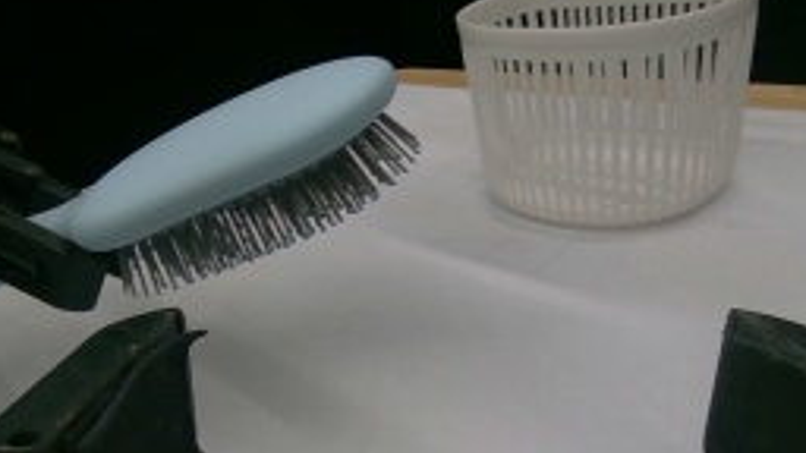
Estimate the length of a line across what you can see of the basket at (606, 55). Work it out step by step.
Actual span: about 12.1 cm
Edge pixels: (470, 89), (744, 89)
Span in pixels = 744 - 470 = 274 px
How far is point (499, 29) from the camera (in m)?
0.295
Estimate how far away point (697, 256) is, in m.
0.291
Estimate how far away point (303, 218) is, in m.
0.220
